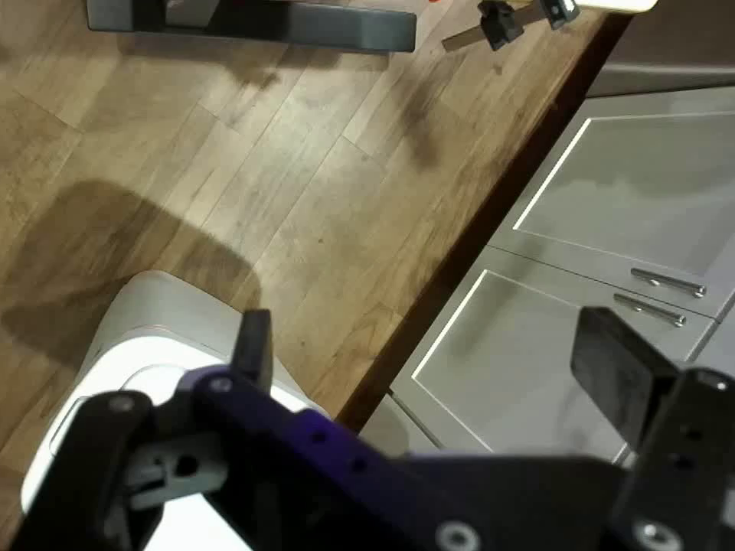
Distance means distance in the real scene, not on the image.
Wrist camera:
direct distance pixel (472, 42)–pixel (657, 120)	399 mm
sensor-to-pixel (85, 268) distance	1112 mm
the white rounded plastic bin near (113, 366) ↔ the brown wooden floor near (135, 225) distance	538 mm
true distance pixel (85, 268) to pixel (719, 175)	1148 mm
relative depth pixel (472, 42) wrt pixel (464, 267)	-194 mm
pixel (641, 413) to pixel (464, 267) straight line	1301 mm
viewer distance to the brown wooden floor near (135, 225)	1128 mm
